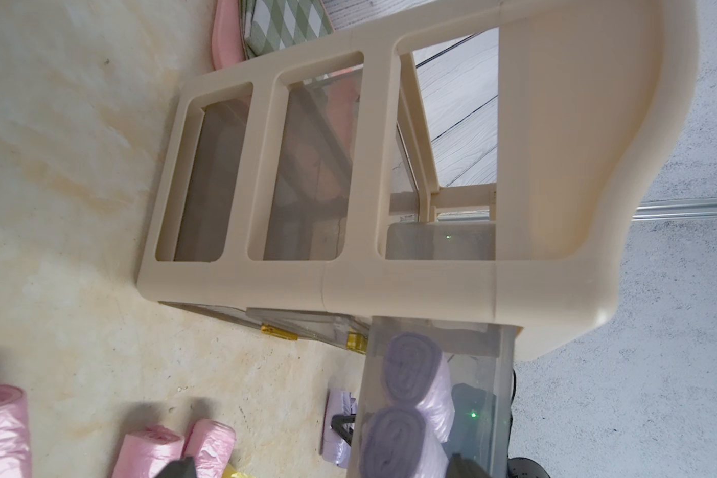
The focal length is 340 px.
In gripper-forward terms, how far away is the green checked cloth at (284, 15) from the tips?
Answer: The remaining forward travel before the fingers are even with the green checked cloth is 381 mm.
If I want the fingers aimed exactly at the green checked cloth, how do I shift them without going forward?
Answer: To center the green checked cloth on the tool axis, the gripper moves 27 mm left and 152 mm up.
